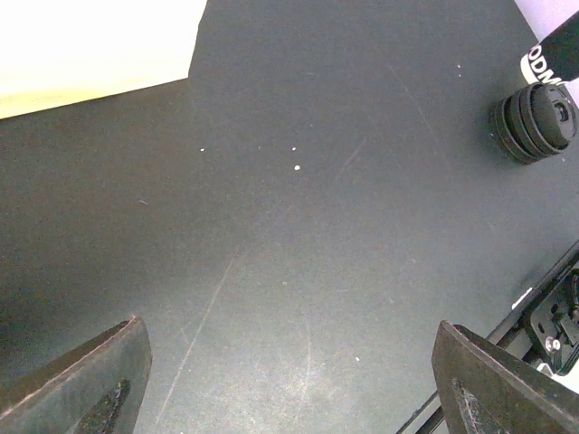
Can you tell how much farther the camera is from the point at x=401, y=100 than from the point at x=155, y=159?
~12.3 cm

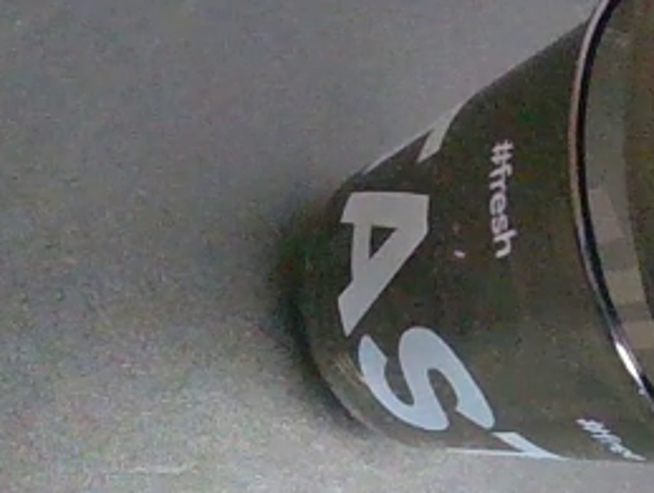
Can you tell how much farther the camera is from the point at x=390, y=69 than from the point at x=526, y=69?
~9.1 cm

